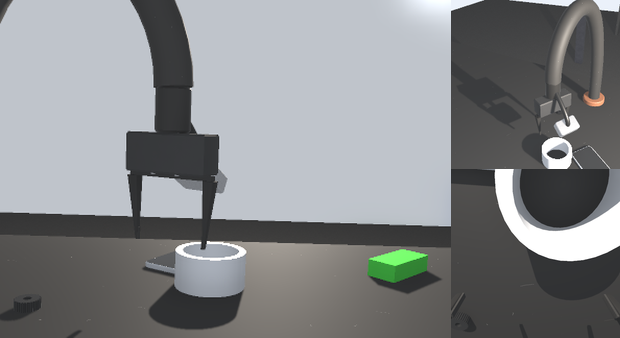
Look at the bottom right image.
Which lies at the greater depth: the spot at pixel (591, 188) or the spot at pixel (512, 248)?

The spot at pixel (512, 248), I'd say.

Please verify whether the lens is less than 7 cm from the spot at pixel (495, 279).

no

Check which of the spot at pixel (617, 330) and the spot at pixel (502, 255) is farther from the camera.

The spot at pixel (617, 330) is deeper.

Camera-to-spot at pixel (482, 336) range? Measure in centimetres.

That's 22.6 cm.

i need the depth for the spot at pixel (505, 211)
Measure in centimetres.

The spot at pixel (505, 211) sits about 8.0 cm away.

Now find how far the spot at pixel (591, 188) is from the spot at pixel (512, 248). Measure in centimetres.

9.5 cm

